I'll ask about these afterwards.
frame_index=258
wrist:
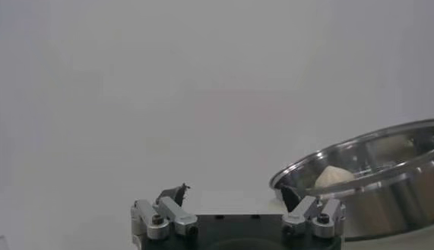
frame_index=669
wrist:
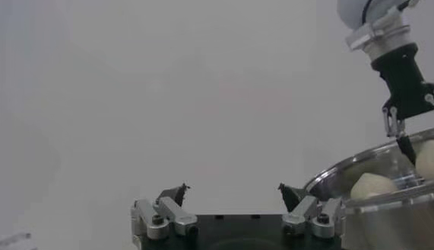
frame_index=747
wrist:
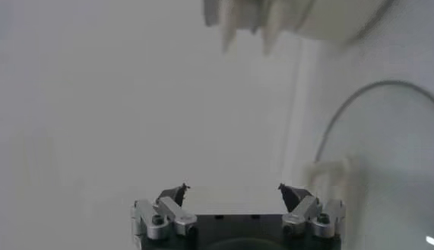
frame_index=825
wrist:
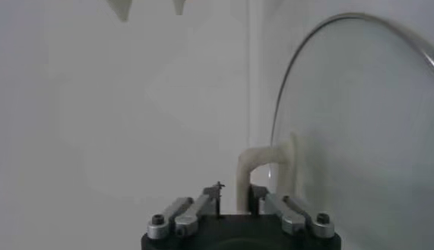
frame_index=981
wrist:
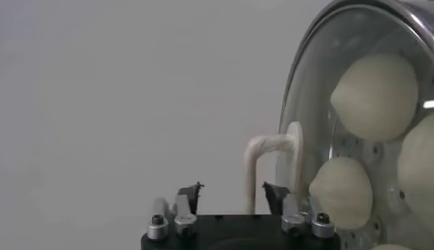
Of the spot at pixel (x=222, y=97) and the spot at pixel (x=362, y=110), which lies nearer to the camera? the spot at pixel (x=362, y=110)
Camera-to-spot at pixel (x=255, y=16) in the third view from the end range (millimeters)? 331 millimetres
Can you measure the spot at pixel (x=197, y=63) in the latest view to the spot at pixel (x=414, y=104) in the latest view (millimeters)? 393 millimetres
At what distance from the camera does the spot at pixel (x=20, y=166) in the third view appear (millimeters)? 576 millimetres
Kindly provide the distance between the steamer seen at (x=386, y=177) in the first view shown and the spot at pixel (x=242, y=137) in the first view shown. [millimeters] 435 millimetres
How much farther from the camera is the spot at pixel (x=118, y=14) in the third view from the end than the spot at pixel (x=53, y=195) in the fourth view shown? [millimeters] 131 millimetres
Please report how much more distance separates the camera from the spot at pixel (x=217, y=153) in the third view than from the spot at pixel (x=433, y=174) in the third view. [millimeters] 445 millimetres
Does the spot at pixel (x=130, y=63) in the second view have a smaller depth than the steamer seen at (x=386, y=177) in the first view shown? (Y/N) N
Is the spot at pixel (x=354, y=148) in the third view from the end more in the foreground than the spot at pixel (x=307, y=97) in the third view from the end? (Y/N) Y
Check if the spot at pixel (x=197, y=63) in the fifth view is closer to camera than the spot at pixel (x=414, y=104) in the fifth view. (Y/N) N
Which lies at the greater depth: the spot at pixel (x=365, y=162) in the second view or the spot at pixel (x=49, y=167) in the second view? the spot at pixel (x=49, y=167) in the second view
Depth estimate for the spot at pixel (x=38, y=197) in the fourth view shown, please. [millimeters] 502 millimetres
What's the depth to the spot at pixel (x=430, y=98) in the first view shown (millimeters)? 754 millimetres
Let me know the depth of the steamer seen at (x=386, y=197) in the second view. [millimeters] 280 millimetres
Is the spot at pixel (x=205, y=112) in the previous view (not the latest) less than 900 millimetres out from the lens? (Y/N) Y
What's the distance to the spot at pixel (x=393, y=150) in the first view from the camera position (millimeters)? 469 millimetres
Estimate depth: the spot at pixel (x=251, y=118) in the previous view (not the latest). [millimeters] 522 millimetres
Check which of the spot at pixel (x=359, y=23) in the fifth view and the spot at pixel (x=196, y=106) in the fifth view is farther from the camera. the spot at pixel (x=196, y=106) in the fifth view
